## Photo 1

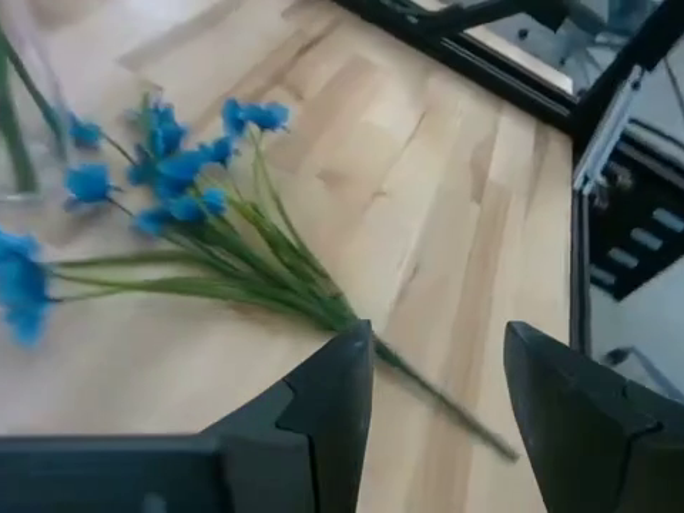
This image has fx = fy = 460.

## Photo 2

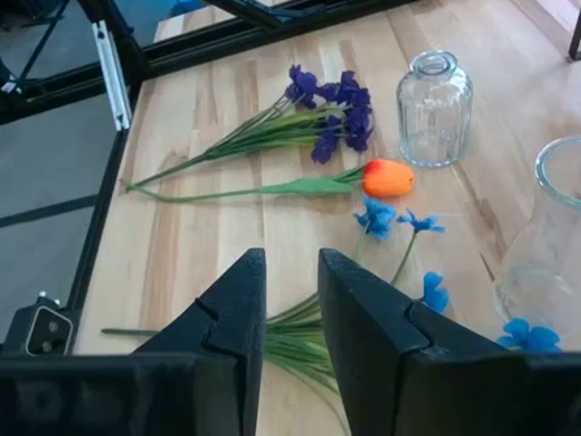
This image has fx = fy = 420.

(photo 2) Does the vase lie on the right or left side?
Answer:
Right.
